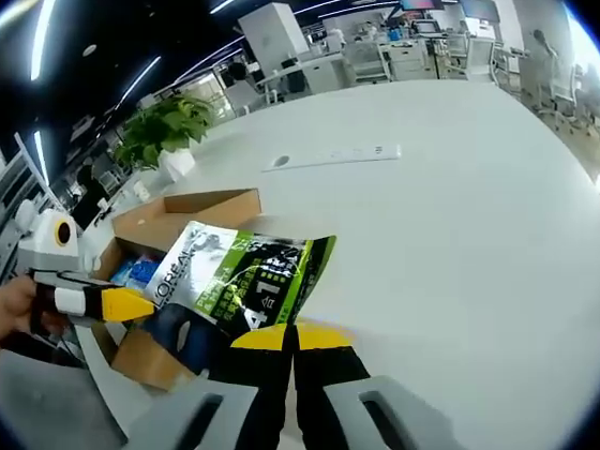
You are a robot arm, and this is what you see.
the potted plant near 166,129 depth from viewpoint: 0.57m
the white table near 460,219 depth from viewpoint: 0.22m
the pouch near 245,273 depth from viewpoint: 0.15m
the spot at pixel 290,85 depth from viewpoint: 3.53m
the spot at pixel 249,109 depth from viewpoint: 2.52m
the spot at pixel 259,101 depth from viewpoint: 2.94m
